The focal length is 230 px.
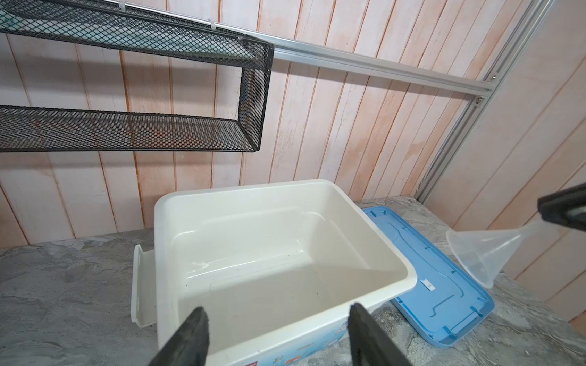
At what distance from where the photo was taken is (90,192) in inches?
15.79

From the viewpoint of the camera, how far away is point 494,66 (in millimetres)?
705

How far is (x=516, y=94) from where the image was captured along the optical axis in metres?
0.688

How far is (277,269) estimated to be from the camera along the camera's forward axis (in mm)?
486

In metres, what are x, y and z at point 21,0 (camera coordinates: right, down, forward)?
(-0.220, -0.139, 0.174)

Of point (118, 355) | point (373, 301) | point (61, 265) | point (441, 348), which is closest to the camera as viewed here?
point (373, 301)

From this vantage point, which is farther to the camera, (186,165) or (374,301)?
(186,165)

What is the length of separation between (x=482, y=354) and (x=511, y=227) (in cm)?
41.5

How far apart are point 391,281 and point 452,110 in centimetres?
63.6

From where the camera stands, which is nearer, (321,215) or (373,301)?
(373,301)

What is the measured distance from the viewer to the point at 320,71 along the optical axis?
1.625 ft

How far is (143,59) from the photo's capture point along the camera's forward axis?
1.135 ft

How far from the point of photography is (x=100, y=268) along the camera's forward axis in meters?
0.396

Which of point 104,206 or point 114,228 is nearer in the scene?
point 104,206

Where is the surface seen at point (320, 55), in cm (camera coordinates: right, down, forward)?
(4.7, -21.5, 42.6)

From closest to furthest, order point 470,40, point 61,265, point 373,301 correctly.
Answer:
point 373,301
point 61,265
point 470,40

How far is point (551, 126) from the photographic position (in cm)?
63.8

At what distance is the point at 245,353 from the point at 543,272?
850mm

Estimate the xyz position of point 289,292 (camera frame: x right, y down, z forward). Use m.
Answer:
(-0.008, 0.198, 0.452)

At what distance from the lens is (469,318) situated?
20.01 inches

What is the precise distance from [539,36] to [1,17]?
3.314 feet

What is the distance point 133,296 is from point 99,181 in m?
0.275

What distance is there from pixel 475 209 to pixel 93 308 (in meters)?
1.005
